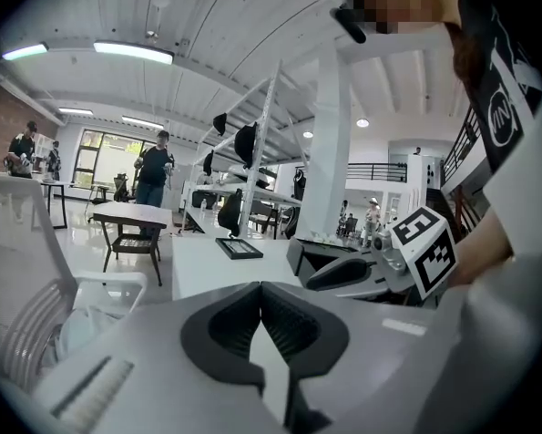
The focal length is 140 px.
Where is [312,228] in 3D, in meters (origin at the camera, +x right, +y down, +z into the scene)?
(0.287, 0.078, 0.924)

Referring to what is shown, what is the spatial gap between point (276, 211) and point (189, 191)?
1.659m

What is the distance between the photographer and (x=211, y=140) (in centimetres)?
205.4

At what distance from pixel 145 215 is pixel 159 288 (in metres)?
0.740

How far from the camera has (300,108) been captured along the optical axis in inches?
41.79

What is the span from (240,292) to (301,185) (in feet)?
5.413

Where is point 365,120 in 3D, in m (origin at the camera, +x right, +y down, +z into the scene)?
(3.758, -3.709, 4.172)

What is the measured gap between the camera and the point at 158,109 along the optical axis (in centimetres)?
223.0

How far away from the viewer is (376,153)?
17.381ft

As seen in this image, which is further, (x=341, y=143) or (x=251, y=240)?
(x=341, y=143)

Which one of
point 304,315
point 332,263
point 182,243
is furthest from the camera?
point 182,243

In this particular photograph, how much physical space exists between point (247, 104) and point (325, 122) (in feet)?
2.476

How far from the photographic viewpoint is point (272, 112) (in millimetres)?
1202

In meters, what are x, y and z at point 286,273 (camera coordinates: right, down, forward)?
(0.044, 0.155, 0.365)

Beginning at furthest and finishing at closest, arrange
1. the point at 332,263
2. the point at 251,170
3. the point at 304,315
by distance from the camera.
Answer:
1. the point at 251,170
2. the point at 332,263
3. the point at 304,315

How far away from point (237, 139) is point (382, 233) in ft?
2.497

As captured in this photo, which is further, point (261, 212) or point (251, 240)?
point (261, 212)

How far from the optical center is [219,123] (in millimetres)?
1167

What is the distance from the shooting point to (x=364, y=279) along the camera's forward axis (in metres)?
0.153

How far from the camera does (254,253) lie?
0.434 metres

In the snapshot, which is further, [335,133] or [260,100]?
[260,100]

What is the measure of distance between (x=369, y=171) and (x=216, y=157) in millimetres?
6412

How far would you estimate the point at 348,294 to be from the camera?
0.475ft
